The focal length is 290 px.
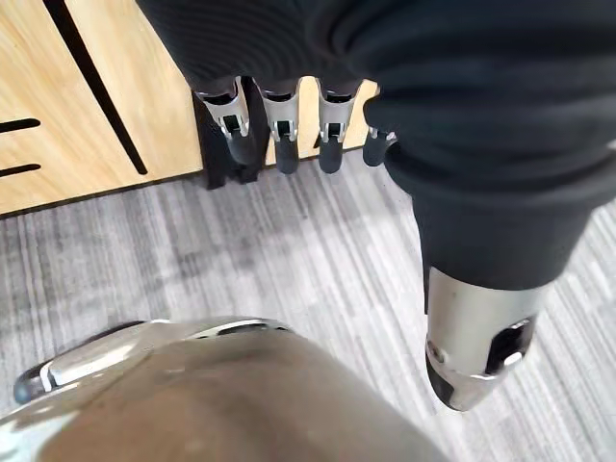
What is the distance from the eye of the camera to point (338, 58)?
0.069m

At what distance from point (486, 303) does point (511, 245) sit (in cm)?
1.6

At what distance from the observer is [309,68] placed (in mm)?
80

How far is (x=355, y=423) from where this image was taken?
0.119m

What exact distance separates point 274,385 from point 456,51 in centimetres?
14.4

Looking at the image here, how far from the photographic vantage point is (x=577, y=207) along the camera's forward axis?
5.5cm

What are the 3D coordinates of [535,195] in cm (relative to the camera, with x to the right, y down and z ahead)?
(4.0, -0.8, 5.4)

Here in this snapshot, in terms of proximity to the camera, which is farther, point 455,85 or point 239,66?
point 239,66

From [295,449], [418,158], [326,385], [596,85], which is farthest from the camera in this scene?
[326,385]

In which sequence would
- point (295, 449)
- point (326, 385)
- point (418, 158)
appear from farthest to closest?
point (326, 385) → point (295, 449) → point (418, 158)

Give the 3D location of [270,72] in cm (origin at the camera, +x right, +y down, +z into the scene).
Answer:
(-1.3, -4.6, 8.2)

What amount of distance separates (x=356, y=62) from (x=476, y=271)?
0.178ft

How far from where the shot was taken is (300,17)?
0.064 metres

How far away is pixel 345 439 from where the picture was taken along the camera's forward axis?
0.109m

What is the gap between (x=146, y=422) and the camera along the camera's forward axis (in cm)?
11.6

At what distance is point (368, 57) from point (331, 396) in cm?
13.3

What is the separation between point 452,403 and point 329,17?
0.373 ft

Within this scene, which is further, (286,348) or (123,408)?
(286,348)

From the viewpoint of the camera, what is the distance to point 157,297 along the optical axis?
1.831 ft

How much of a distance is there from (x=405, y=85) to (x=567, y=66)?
0.026 metres

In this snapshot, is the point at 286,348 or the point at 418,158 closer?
the point at 418,158

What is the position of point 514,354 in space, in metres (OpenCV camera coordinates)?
(0.053, 0.031, 0.078)

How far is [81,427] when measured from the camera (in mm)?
118
